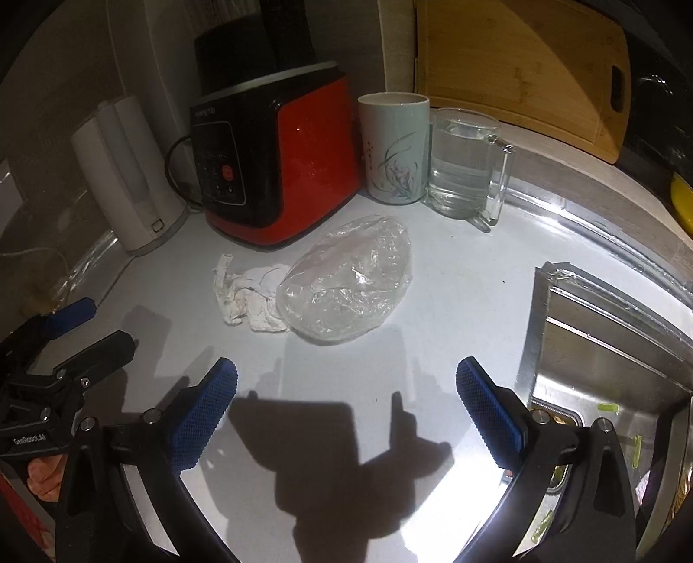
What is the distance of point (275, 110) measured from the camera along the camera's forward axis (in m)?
0.209

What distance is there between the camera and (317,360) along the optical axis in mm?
213

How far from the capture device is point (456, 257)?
269mm

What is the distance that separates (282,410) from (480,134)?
331 mm

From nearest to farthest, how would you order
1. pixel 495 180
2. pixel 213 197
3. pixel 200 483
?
pixel 200 483 → pixel 495 180 → pixel 213 197

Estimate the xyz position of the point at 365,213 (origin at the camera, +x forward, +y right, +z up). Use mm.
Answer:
(334, 26, 93)

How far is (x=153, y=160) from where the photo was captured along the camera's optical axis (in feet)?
0.943

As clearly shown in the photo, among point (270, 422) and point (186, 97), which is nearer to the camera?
point (270, 422)

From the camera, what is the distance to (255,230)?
28.2 centimetres

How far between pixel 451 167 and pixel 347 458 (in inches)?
12.70

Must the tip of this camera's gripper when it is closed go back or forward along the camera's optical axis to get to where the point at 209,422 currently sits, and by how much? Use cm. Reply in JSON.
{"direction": "back", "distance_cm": 5.0}

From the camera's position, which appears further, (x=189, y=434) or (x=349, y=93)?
(x=349, y=93)

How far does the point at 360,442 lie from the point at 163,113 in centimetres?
49.0

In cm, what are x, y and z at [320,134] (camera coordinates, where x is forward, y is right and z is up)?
(25.9, -2.8, 16.6)

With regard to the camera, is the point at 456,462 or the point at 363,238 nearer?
the point at 456,462

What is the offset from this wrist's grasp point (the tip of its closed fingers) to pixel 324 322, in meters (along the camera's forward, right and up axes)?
(0.078, -0.017, 0.008)

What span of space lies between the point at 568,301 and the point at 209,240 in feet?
1.602

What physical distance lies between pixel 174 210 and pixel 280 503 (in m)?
0.424

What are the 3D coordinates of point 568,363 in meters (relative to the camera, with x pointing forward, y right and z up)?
(0.231, 0.272, -0.095)

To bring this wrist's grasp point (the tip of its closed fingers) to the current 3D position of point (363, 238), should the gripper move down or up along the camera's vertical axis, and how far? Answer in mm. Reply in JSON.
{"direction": "up", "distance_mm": 82}

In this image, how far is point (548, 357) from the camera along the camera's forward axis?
23.5 centimetres

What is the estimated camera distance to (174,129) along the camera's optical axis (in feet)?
0.981

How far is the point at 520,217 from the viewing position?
30.1cm

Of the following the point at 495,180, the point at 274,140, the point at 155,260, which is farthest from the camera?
the point at 155,260

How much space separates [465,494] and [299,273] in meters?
0.221

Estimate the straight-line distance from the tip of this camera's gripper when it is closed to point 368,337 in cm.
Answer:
9.4

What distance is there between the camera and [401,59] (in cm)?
30.1
